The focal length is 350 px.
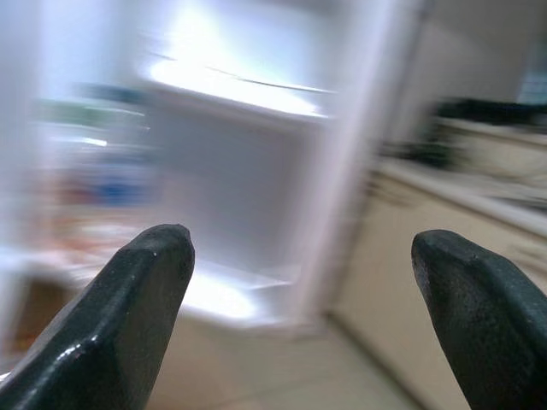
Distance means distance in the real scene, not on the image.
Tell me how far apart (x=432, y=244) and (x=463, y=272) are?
0.049ft

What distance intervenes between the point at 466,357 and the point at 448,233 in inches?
1.23

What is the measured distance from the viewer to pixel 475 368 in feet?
0.236

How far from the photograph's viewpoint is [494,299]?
2.60 inches

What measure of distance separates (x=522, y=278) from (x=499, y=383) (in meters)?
0.020

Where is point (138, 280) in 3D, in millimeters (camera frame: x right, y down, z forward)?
(-26, 14, 67)

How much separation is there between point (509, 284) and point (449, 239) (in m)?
0.022

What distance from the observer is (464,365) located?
2.99 inches

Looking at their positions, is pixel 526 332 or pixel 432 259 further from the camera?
pixel 432 259

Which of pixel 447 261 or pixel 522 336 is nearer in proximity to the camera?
pixel 522 336

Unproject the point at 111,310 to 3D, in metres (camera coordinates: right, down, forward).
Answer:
(-0.028, 0.018, 0.060)

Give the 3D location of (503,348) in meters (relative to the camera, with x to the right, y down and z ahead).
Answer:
(0.042, 0.026, 0.064)

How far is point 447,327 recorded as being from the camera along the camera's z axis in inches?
3.26

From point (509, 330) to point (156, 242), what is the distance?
0.240 feet

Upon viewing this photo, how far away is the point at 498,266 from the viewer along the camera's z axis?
0.072 meters

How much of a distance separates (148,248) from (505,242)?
1025mm

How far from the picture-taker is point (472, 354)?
0.073 metres

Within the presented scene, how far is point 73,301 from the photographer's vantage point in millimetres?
62

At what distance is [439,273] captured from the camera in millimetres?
86

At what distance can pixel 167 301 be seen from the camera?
81 millimetres
